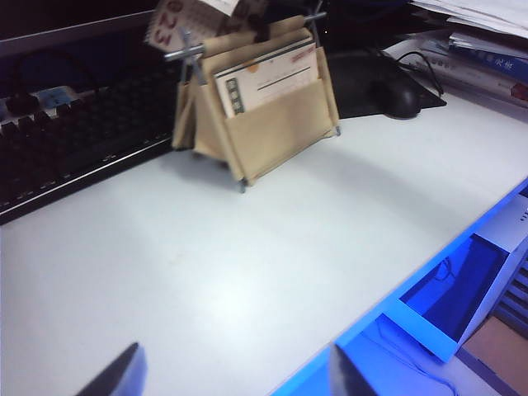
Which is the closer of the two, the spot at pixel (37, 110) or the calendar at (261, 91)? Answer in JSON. {"estimate": "calendar at (261, 91)"}
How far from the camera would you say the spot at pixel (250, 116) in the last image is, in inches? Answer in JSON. {"estimate_in": 16}
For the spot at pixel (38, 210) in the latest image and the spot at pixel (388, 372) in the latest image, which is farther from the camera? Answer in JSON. {"estimate": "spot at pixel (388, 372) in the latest image"}
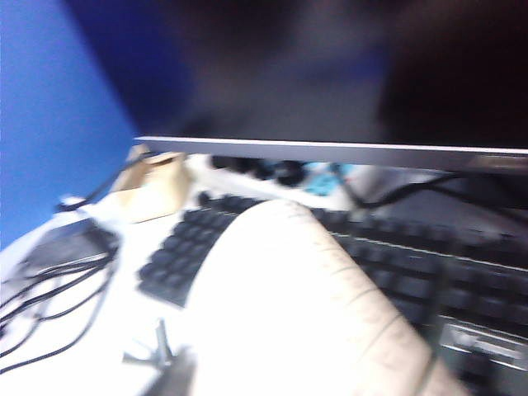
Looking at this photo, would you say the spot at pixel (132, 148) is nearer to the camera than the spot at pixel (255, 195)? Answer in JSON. {"estimate": false}
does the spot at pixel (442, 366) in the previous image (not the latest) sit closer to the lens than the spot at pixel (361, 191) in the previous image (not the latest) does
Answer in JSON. {"estimate": false}
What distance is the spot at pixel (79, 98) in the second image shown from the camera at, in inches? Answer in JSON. {"estimate_in": 21}
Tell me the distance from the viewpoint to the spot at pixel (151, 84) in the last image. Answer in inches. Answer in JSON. {"estimate_in": 12}
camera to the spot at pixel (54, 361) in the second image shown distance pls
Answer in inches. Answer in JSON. {"estimate_in": 15}
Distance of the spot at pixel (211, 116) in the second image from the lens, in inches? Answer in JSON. {"estimate_in": 12}
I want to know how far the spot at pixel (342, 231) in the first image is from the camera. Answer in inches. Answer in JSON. {"estimate_in": 15}
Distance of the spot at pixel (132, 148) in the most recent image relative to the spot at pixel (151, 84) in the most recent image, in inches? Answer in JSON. {"estimate_in": 13}
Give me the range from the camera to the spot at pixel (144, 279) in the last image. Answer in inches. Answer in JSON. {"estimate_in": 15}
